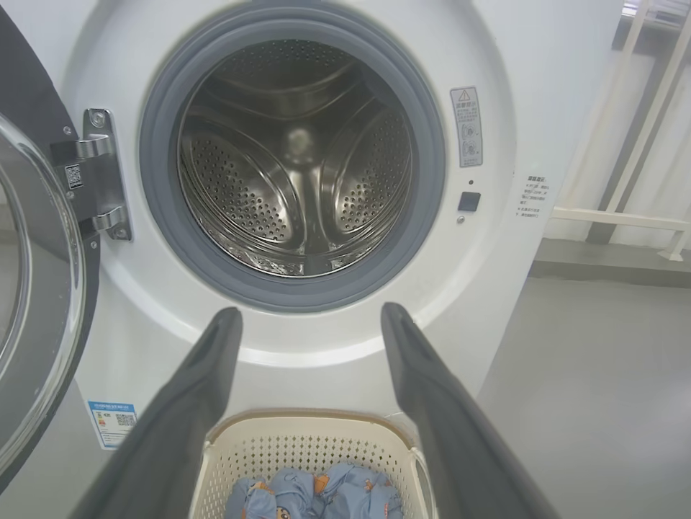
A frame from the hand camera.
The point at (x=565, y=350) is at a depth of 99 centimeters.
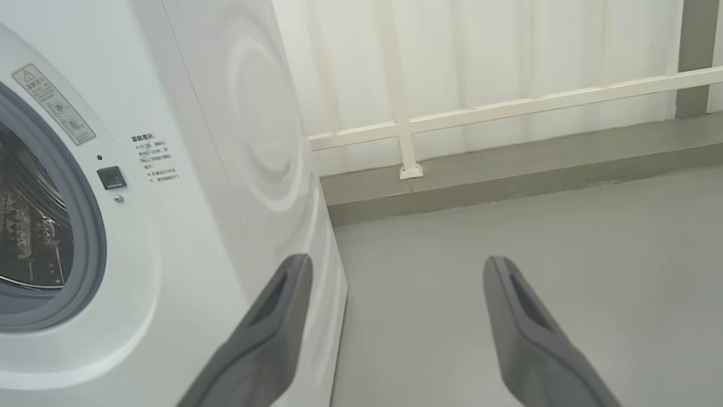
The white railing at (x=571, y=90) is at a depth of 127 centimeters.
